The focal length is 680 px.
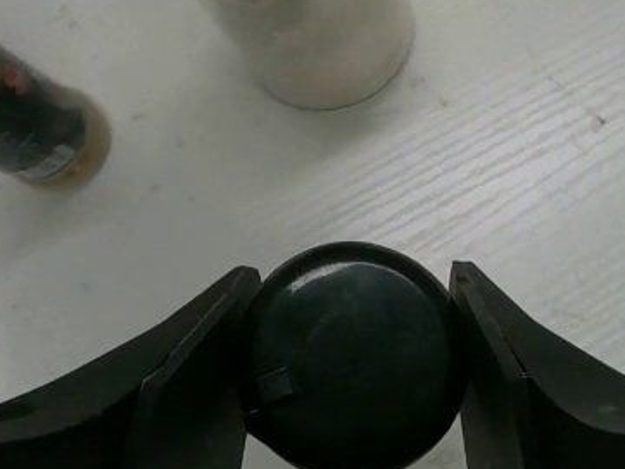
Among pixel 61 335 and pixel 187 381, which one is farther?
pixel 61 335

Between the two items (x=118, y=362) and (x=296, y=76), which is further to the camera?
(x=296, y=76)

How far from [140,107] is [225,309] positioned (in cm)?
16.8

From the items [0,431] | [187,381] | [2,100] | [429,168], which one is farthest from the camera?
[429,168]

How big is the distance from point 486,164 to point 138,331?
137 millimetres

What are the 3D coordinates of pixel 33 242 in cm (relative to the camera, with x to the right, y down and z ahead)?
(-10.4, 0.2, 26.5)

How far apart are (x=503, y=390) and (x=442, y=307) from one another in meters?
0.032

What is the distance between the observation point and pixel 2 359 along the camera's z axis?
0.260 meters

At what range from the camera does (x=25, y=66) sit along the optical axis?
22.2 cm

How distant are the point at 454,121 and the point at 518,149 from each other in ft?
0.081

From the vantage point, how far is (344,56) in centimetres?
20.9

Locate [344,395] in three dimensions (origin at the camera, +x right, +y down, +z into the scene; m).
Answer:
(0.006, 0.027, 0.114)

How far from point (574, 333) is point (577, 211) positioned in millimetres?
41

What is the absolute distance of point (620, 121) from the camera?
0.746 feet

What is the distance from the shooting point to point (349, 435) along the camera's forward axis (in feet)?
0.371

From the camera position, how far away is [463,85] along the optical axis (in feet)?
0.791

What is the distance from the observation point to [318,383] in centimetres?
11.5

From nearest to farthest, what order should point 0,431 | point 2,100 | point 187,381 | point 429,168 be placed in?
point 0,431 → point 187,381 → point 2,100 → point 429,168

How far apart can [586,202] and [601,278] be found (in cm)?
2.6

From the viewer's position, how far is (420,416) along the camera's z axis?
11.2cm

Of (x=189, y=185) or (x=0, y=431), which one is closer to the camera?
(x=0, y=431)

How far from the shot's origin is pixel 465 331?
0.388 feet

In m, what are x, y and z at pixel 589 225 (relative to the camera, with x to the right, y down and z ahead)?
(0.095, -0.003, 0.224)
